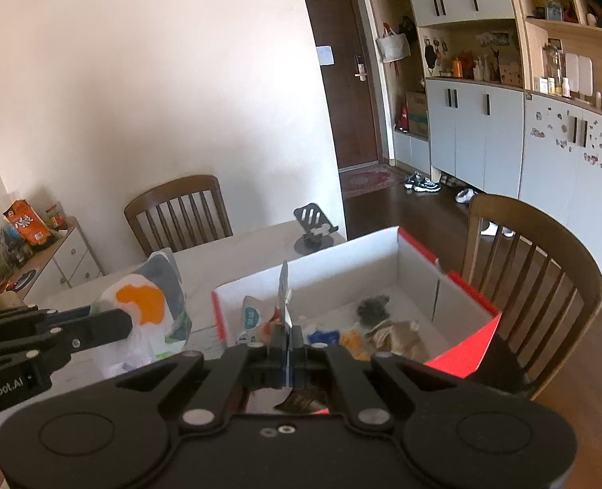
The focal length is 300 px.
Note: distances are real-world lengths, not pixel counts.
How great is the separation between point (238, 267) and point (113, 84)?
1.009 m

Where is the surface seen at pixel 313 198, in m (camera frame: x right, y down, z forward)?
(0.063, -0.225, 1.438)

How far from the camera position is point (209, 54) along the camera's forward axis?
0.990 metres

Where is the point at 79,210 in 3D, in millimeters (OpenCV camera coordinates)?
(-1032, -176, 1109)

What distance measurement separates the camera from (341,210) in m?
1.507

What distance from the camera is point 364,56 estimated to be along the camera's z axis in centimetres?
253.1

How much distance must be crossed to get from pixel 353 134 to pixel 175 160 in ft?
7.256

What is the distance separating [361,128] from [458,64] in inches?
51.88

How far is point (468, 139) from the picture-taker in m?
1.839

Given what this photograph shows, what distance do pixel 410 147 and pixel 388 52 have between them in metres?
0.976

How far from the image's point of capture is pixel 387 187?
8.546 feet

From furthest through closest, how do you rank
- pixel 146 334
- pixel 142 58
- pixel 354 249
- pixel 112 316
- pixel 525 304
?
1. pixel 142 58
2. pixel 525 304
3. pixel 354 249
4. pixel 146 334
5. pixel 112 316

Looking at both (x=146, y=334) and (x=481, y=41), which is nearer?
(x=146, y=334)

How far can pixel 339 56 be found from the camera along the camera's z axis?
2.495m

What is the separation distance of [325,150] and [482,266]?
3.584ft

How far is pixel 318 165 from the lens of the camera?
136.4 cm

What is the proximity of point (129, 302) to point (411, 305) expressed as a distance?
386 millimetres

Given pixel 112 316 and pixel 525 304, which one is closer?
pixel 112 316

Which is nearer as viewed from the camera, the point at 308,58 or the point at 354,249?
the point at 354,249

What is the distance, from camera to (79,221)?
1.131m

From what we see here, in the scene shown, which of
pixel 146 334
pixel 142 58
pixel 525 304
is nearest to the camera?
pixel 146 334

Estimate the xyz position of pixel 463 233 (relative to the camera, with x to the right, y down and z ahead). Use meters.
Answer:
(1.114, -0.088, 1.833)

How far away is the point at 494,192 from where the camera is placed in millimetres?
1767
